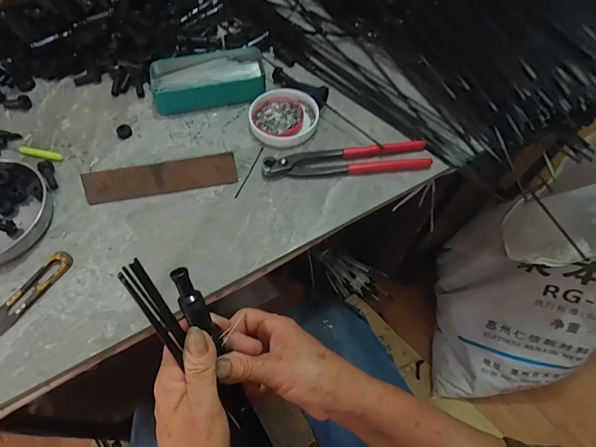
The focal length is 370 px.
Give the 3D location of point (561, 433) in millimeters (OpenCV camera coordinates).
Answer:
(721, 585, 1063)

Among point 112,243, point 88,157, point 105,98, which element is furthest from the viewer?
point 105,98

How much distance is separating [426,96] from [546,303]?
0.648m

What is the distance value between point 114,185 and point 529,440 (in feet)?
4.015

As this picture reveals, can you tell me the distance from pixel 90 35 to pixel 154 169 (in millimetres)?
297

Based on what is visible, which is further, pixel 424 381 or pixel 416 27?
pixel 424 381

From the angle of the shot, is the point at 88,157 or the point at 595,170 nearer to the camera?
the point at 88,157

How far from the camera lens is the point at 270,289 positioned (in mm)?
1174

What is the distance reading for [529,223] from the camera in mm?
770

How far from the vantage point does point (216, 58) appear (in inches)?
21.75

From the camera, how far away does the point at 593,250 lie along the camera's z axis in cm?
73.4

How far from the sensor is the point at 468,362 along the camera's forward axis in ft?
3.383

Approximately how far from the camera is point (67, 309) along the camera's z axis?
36.6 cm

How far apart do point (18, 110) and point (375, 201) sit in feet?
1.713

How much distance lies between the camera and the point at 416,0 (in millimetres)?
585

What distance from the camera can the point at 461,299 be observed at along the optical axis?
1.012m

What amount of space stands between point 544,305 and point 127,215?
36.83 inches

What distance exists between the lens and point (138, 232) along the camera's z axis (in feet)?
1.368

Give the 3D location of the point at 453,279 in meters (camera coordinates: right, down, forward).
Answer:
(0.430, 0.164, 1.089)

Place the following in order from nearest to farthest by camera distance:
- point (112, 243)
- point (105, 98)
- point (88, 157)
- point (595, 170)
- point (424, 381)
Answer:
point (112, 243) < point (88, 157) < point (105, 98) < point (595, 170) < point (424, 381)

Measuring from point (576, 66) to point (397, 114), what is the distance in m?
0.200

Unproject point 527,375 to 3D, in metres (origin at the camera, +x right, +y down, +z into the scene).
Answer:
(0.576, 0.392, 0.982)

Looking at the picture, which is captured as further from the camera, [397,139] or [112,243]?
[397,139]
